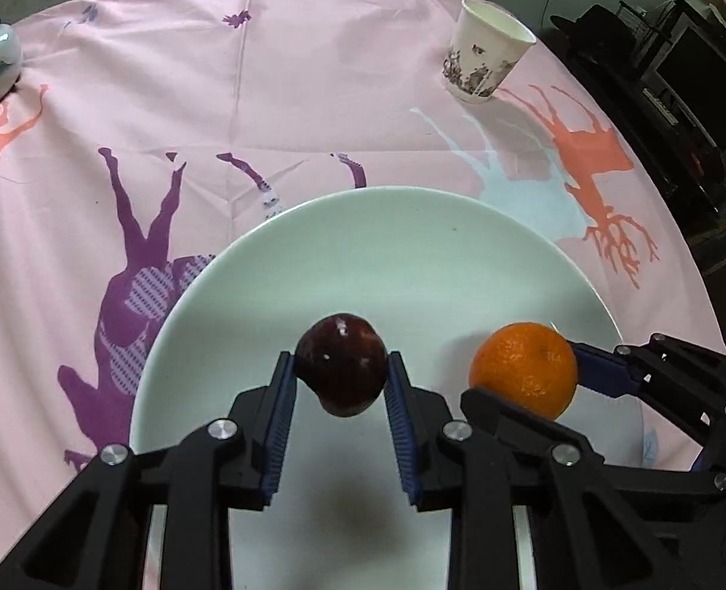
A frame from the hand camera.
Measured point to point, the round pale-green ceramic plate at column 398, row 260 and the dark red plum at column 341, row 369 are 9cm apart.
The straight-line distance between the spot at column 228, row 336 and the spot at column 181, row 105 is 19cm.
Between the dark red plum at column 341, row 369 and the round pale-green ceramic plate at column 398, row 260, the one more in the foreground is the dark red plum.
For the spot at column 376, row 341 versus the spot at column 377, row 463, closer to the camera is the spot at column 376, row 341.
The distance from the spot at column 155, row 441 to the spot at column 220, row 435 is 6cm.
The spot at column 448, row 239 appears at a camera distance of 19cm.
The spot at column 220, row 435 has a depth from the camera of 8cm.
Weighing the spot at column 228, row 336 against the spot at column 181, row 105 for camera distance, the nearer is the spot at column 228, row 336.
